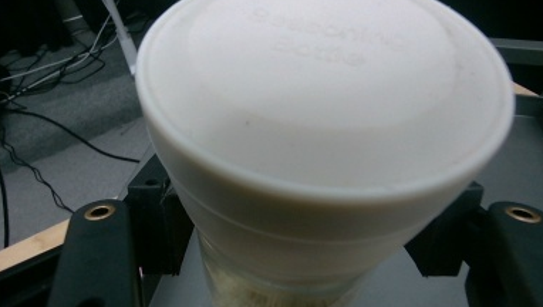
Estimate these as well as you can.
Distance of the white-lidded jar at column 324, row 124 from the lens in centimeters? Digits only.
5.0
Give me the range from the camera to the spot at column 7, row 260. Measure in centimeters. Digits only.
32.0
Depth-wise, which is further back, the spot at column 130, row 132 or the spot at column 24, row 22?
spot at column 24, row 22
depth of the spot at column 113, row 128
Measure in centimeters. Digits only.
128.2
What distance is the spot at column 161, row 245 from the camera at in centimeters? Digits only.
7.7
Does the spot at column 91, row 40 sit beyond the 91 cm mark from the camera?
yep
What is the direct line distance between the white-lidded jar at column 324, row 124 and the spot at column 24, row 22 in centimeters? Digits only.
202.4
